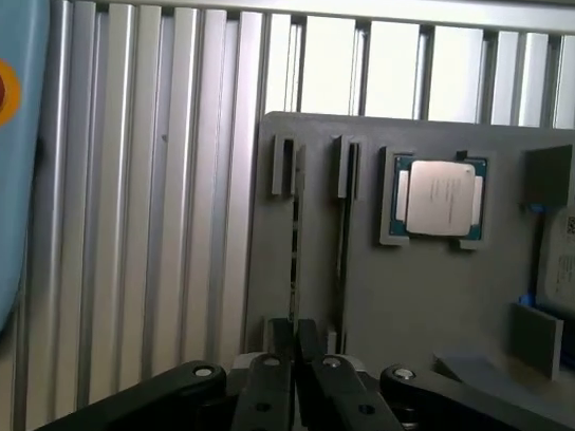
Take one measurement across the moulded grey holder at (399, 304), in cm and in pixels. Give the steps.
Actual size ≈ 17.1 cm
Edges: (252, 238), (532, 256)
Size in the image = √((532 − 252)² + (256 − 238)²) = 281 px
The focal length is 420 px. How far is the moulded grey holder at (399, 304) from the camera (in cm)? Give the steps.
Distance = focal length × actual size ÷ size in the image = 420 × 17.1 ÷ 281 = 25.6 cm
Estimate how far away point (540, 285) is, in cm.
24.1
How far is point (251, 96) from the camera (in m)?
0.26
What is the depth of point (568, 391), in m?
0.26
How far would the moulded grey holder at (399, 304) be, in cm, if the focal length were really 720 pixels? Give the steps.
Distance = focal length × actual size ÷ size in the image = 720 × 17.1 ÷ 281 = 43.8 cm
